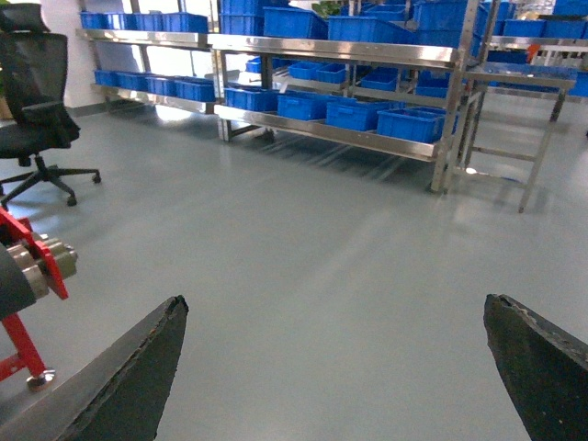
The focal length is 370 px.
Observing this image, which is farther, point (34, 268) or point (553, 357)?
point (34, 268)

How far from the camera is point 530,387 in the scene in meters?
0.083

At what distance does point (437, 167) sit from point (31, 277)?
234.6 centimetres

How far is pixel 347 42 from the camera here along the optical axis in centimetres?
226.3

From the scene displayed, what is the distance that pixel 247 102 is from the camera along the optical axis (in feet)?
9.603

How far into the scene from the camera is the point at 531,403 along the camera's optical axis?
8.3cm

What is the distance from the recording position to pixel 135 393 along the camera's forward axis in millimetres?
74

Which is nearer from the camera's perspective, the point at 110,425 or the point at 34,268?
the point at 110,425

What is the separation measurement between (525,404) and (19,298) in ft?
2.015

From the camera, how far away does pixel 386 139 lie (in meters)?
2.408

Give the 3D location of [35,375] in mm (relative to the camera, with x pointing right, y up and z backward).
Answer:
(-843, -473, -1182)

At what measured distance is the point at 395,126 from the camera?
2.351 metres

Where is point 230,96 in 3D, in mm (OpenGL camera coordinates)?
(-561, 1081, -3012)

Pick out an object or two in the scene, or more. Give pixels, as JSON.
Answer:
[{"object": "bottom shelf", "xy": [322, 130]}]

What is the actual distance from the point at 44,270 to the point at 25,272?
2.6 cm

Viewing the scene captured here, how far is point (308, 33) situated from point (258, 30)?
45.2 centimetres

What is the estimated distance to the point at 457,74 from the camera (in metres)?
2.095

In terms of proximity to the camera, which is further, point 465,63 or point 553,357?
point 465,63
